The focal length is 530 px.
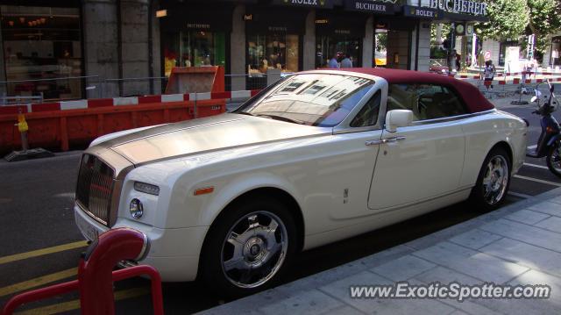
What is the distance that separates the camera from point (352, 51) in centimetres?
2530

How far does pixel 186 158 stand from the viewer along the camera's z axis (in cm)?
365

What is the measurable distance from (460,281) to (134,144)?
104 inches

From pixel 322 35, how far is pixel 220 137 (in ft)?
65.8

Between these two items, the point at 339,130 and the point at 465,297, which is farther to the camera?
the point at 339,130

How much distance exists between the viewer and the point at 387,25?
26094 mm

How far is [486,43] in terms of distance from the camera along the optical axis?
67.2 metres

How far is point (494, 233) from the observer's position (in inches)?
194

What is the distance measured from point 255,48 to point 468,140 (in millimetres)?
16792

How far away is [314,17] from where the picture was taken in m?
23.1

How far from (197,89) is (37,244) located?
8290mm

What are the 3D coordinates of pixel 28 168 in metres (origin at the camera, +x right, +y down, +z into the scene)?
(-4.01, 0.17, 8.49)

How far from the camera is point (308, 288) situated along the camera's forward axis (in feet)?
12.3

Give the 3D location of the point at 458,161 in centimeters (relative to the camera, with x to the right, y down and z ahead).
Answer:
(175, 3, 526)

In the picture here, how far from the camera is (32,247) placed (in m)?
4.91

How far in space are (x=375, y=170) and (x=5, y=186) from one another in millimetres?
5325

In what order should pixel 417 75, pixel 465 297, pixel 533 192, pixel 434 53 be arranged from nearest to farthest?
pixel 465 297 → pixel 417 75 → pixel 533 192 → pixel 434 53

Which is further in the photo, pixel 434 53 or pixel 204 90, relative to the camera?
pixel 434 53

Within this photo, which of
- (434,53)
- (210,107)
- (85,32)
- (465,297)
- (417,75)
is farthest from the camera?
(434,53)

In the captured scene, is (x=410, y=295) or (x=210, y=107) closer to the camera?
(x=410, y=295)

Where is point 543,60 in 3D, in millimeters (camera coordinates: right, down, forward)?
(29808, -10948, 60656)

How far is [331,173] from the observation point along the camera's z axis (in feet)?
13.6

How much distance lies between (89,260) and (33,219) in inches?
162
